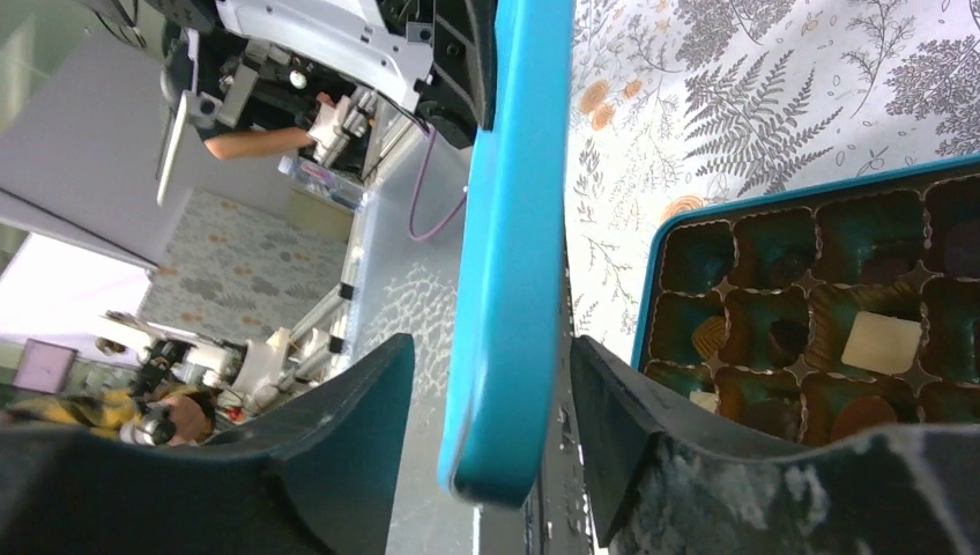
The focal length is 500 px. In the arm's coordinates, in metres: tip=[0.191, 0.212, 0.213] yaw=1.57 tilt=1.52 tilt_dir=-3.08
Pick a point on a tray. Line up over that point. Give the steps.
Tray: pixel (773, 265)
Spot straight below the gripper: (796, 466)
Offset right in the image ~ 0.034 m, after correcting for the viewing angle (in raw pixels, the point is left of the landing spot)
Offset up in the image ~ 0.095 m
Image right, in the arm's axes = (cos(yaw), sin(yaw)) = (cos(1.57), sin(1.57)) = (0.001, 1.000)
Image up, in the arm's axes = (-sin(yaw), cos(yaw)) = (-1.000, 0.001)
Move = offset right * image right + offset up * image up = 0.034 * (0.001, 1.000) + 0.095 * (-1.000, 0.001) = (-0.095, 0.034) m
New position = tip + move = (0.191, 0.212) + (-0.095, 0.034) = (0.096, 0.246) m
Distance to move = sqrt((-0.095)**2 + 0.034**2) = 0.101 m
Lined up already (within 0.02 m)? 0.101 >= 0.02, so no
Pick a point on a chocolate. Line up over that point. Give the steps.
Chocolate: pixel (866, 413)
Spot straight below the gripper: (796, 466)
Offset right in the image ~ 0.045 m
Offset up in the image ~ 0.009 m
Image right, in the arm's axes = (cos(yaw), sin(yaw)) = (cos(1.57), sin(1.57)) = (0.001, 1.000)
Image up, in the arm's axes = (-sin(yaw), cos(yaw)) = (-1.000, 0.001)
Move = offset right * image right + offset up * image up = 0.045 * (0.001, 1.000) + 0.009 * (-1.000, 0.001) = (-0.009, 0.045) m
New position = tip + move = (0.191, 0.212) + (-0.009, 0.045) = (0.182, 0.257) m
Distance to move = sqrt((-0.009)**2 + 0.045**2) = 0.046 m
Lined up already (within 0.02 m)? 0.046 >= 0.02, so no
